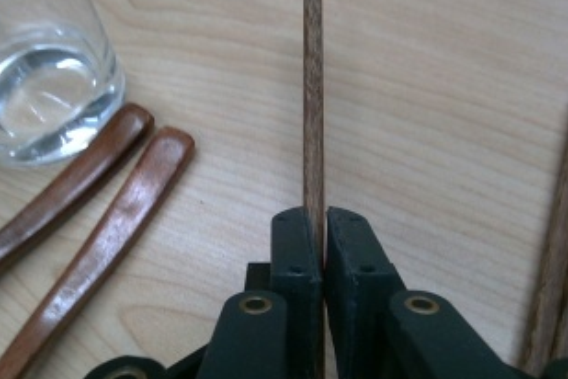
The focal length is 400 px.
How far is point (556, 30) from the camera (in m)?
0.168
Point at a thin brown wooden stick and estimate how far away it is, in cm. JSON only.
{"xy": [559, 238], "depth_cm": 12.4}
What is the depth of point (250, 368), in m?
0.055
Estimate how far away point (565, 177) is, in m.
0.132
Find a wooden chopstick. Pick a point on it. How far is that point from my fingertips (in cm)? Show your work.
Where the fingertips would meet: pixel (313, 238), depth ≈ 11.2 cm
Wooden chopstick: pixel (87, 173), depth ≈ 14.2 cm
Forward = object depth - fingertip depth = 14.2 - 11.2 = 3.0 cm
Right of the fingertips ≈ -7.8 cm
Down from the fingertips ≈ -2.1 cm
Total distance = sqrt(forward^2 + right^2 + down^2) = sqrt(3.0^2 + (-7.8)^2 + (-2.1)^2) = 8.6 cm
